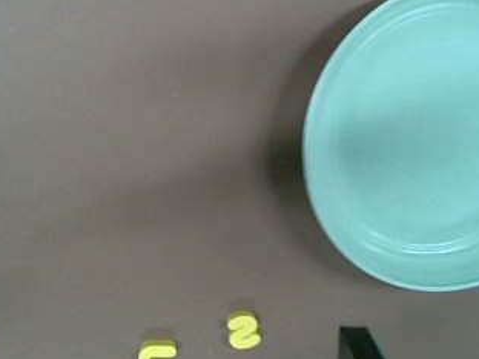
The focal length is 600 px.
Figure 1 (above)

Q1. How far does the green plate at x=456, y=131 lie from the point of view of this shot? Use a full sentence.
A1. The z-distance from the camera to the green plate at x=456, y=131 is 38.8 cm.

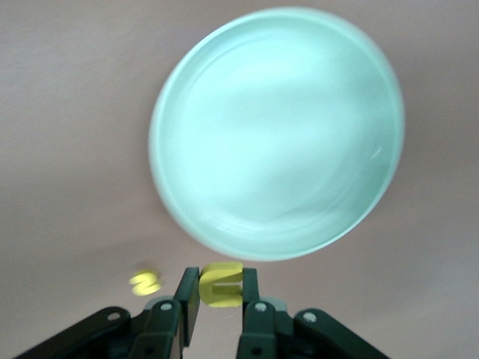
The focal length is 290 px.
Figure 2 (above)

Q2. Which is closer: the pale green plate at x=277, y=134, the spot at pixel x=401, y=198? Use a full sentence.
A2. The nearer to the camera, of the pale green plate at x=277, y=134 and the spot at pixel x=401, y=198, is the pale green plate at x=277, y=134.

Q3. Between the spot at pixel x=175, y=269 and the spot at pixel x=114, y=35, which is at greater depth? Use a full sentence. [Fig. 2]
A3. For the spot at pixel x=175, y=269 versus the spot at pixel x=114, y=35, the deeper object is the spot at pixel x=175, y=269.

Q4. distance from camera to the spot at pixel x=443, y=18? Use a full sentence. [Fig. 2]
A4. Seen from the camera, the spot at pixel x=443, y=18 lies at a depth of 23.1 cm.

